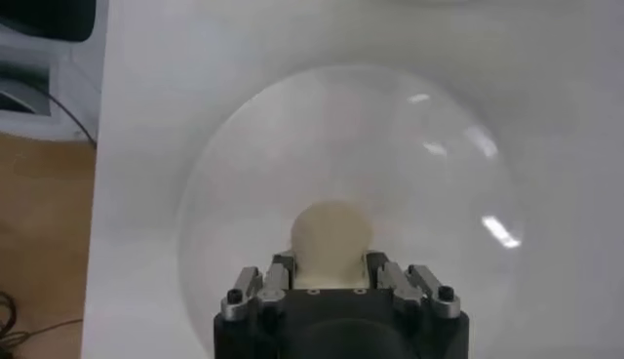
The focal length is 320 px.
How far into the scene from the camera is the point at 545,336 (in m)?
0.337

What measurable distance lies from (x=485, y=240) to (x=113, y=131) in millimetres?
351

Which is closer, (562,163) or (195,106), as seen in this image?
(195,106)

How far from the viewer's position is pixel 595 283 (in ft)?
1.136

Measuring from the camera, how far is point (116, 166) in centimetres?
26.8

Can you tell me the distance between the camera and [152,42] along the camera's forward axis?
0.878 ft

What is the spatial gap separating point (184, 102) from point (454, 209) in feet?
0.865

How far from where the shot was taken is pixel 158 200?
10.79 inches

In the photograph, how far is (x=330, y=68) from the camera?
0.274 m

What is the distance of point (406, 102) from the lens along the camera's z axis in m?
0.283

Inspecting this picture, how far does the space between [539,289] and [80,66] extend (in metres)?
0.932

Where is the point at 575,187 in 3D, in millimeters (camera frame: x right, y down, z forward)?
(276, 2, 336)

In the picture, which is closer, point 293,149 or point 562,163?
point 293,149

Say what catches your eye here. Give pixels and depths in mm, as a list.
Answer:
- plate [293, 138]: 280 mm

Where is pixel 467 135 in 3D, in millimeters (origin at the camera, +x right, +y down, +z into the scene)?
(139, -46, 291)

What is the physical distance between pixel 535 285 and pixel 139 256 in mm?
387

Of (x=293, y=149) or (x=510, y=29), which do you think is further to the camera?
(x=510, y=29)

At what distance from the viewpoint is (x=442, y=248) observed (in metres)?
0.308
